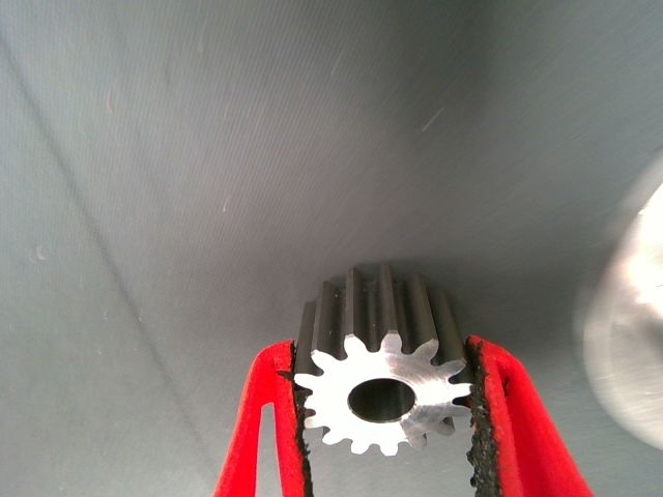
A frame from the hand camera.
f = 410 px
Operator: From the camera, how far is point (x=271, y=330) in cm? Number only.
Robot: 11.6
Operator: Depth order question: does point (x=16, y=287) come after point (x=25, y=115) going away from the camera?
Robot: yes
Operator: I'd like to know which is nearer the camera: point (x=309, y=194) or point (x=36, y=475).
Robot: point (x=309, y=194)
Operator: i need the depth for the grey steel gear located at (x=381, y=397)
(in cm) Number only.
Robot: 9.5
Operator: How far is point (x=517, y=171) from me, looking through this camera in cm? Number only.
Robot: 8.7
